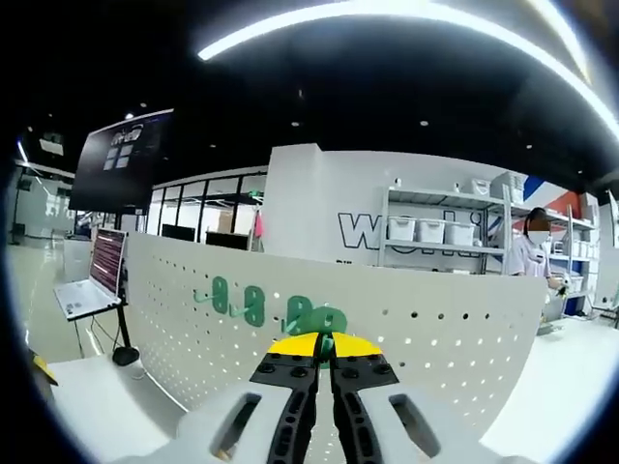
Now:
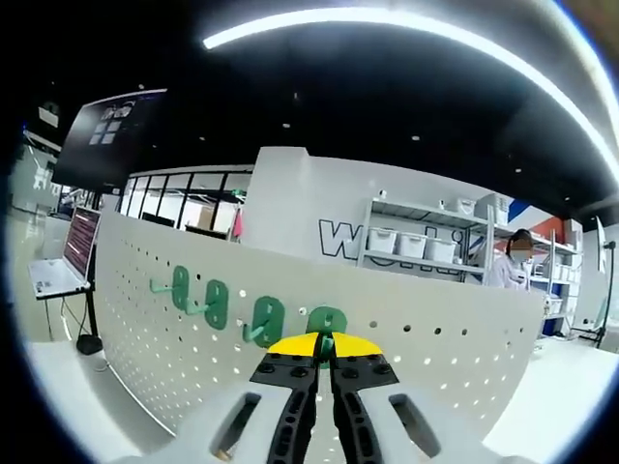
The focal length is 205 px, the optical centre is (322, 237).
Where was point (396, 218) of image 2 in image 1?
[413, 205]
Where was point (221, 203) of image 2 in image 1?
[240, 206]
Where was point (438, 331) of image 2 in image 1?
[441, 316]
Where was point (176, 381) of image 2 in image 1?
[217, 377]
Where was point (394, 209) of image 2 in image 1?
[410, 196]
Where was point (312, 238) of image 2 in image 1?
[333, 232]
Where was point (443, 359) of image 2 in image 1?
[447, 341]
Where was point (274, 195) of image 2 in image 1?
[291, 193]
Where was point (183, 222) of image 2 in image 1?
[203, 229]
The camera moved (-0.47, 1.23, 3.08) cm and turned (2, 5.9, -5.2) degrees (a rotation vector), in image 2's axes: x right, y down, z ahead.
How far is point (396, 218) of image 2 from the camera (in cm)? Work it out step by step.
In image 1: (413, 205)
Lens distortion: too large to triangulate
Depth ≈ 254.3 cm
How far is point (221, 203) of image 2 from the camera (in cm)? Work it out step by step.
In image 1: (240, 206)
Lens distortion: too large to triangulate
Depth ≈ 355.0 cm
